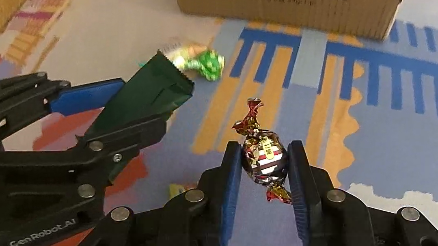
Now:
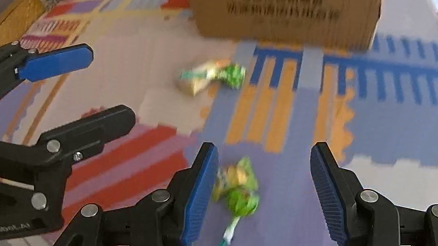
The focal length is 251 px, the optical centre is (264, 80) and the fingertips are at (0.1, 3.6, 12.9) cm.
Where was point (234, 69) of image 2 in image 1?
[209, 57]
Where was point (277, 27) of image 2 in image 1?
[270, 5]
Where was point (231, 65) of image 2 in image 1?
[207, 52]
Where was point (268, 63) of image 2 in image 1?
[255, 51]
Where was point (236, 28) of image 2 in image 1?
[219, 4]
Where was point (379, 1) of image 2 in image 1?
out of view
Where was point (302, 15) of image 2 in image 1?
out of view
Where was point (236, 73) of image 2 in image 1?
[212, 61]
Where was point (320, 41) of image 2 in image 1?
[323, 25]
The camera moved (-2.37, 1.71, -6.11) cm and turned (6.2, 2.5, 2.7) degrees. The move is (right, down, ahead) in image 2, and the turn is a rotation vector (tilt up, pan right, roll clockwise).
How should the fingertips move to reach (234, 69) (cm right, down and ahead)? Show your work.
Same point in image 1: (209, 57)
Lens distortion: small
Without the rotation = (209, 57) rotated by (-6.2, -2.5, -2.7) degrees = (197, 87)
Disparity in x = 197 − 234 = -37 px
Pixels from centre = 197 − 264 = -67 px
Depth = (focal length × move right − pixels from centre × move ahead) ÷ disparity = (251 × (-2.37) − (-67) × (-6.11)) ÷ (-37) = (-594.87 − 409.37) ÷ (-37) = -1004.24 ÷ (-37) = 27.1 cm
Right of the camera = (x − centre x) × depth ÷ focal length = (234 − 264) × 27.1 ÷ 251 = -3.2 cm
Down from the camera = (y − centre y) × depth ÷ focal length = (69 − 80) × 27.1 ÷ 251 = -1.2 cm
Offset = (right, down, depth) − fingertips = (-3.2, -1.2, 27.1) − (0.1, 3.6, 12.9) = (-3.3, -4.8, 14.2) cm
Is that point where the fingertips would close? no
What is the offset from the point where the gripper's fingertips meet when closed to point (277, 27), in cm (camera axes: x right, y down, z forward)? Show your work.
Same point in image 1: (270, 5)
Lens distortion: small
Without the rotation = (270, 5) rotated by (-6.2, -2.5, -2.7) degrees = (256, 34)
Disparity in x = 256 − 277 = -21 px
Pixels from centre = 256 − 264 = -8 px
Depth = (focal length × move right − pixels from centre × move ahead) ÷ disparity = (251 × (-2.37) − (-8) × (-6.11)) ÷ (-21) = (-594.87 − 48.88) ÷ (-21) = -643.75 ÷ (-21) = 30.7 cm
Right of the camera ≈ 1.7 cm
Down from the camera ≈ -6.6 cm
Offset = (right, down, depth) − fingertips = (1.7, -6.6, 30.7) − (0.1, 3.6, 12.9) = (1.6, -10.2, 17.8) cm
Is that point where the fingertips would close? no
